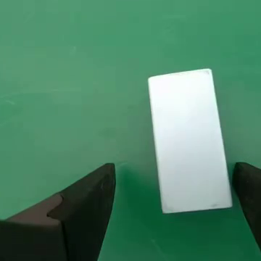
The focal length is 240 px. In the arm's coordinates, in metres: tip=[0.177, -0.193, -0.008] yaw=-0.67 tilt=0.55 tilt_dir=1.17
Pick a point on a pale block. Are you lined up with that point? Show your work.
Pale block: at (188, 140)
Where the gripper would land: (174, 171)
Gap right in the picture ≈ 0.007 m
Gap up in the picture ≈ 0.012 m
Picture right, in the arm's axes = (cos(yaw), sin(yaw)) = (cos(-0.67), sin(-0.67)) = (0.784, -0.621)
Picture up, in the arm's axes = (-sin(yaw), cos(yaw)) = (0.621, 0.784)
Move = gap right * picture right + gap up * picture up = 0.007 * (0.784, -0.621) + 0.012 * (0.621, 0.784) = (0.013, 0.005) m
Goal = tip + move = (0.177, -0.193) + (0.013, 0.005) = (0.190, -0.188) m
Length of the move = sqrt(0.013^2 + 0.005^2) = 0.014 m
Lined up (within 0.02 m)? 0.014 < 0.02, so yes
